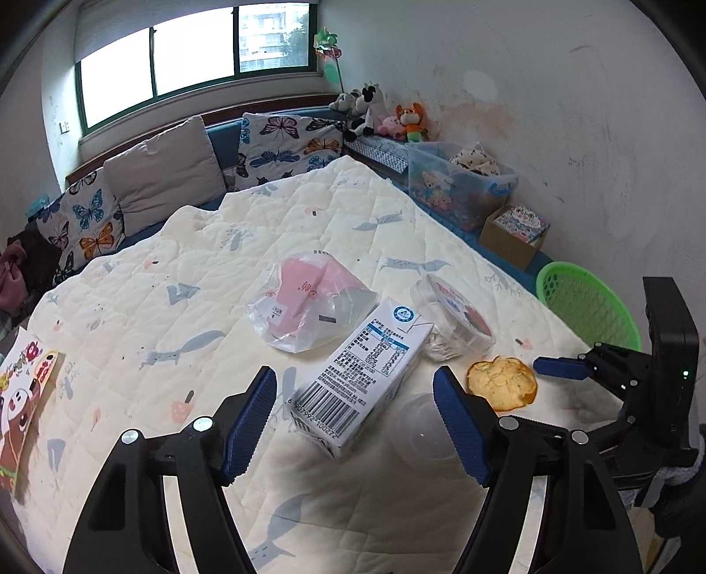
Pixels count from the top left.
Operator: The spot at pixel column 482, row 113 is how far from the camera?
(A) 17 in
(B) 35 in
(C) 73 in
Robot: (B) 35 in
Operator: The cardboard box at pixel column 516, row 234 is how far from the camera?
(A) 33 in
(B) 16 in
Robot: (A) 33 in
Operator: The orange peel at pixel column 503, row 383 is how far from the camera?
(A) 8 in
(B) 5 in
Robot: (A) 8 in
Operator: The spot at pixel column 508, row 293 is how far from the camera?
(A) 21 in
(B) 12 in
(C) 6 in
Robot: (B) 12 in
Operator: The milk carton at pixel column 360, row 375 is how far from the camera?
(A) 9 in
(B) 6 in
(C) 12 in
Robot: (B) 6 in
Operator: The spot at pixel column 473, row 433 is how far from the camera? A rough figure will do.
Robot: 3 in
